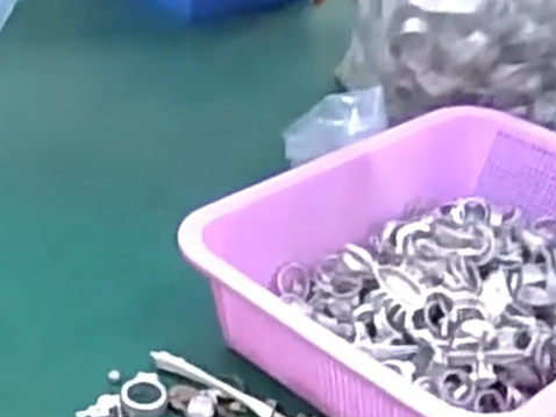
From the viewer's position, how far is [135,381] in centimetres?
49.8

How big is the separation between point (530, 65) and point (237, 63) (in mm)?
328

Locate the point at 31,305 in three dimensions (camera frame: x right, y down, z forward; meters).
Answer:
(-0.167, 0.065, 0.604)

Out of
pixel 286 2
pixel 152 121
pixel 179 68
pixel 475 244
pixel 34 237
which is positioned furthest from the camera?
pixel 286 2

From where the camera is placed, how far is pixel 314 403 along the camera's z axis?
49.5 centimetres

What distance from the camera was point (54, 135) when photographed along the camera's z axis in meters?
0.77

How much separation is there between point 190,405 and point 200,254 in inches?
3.29

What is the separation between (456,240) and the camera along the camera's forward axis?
597 mm

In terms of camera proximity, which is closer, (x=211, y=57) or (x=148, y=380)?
(x=148, y=380)

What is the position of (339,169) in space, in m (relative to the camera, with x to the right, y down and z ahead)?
(0.038, -0.024, 0.599)

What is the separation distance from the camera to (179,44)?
95.2 cm

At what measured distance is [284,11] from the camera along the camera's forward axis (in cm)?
105.9

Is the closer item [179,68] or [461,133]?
[461,133]

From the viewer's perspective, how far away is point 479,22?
2.228 ft

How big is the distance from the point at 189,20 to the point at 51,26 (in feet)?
0.48

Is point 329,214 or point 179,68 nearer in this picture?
point 329,214

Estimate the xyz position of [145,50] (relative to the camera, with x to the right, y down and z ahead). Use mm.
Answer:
(-133, -157, 928)

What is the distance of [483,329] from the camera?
0.51 metres

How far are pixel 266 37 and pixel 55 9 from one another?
233mm

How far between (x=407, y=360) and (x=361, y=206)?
14.8 centimetres

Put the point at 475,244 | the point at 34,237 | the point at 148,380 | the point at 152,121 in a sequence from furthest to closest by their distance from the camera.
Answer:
1. the point at 152,121
2. the point at 34,237
3. the point at 475,244
4. the point at 148,380

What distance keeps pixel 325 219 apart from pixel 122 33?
0.44 m

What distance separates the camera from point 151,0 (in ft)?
3.41
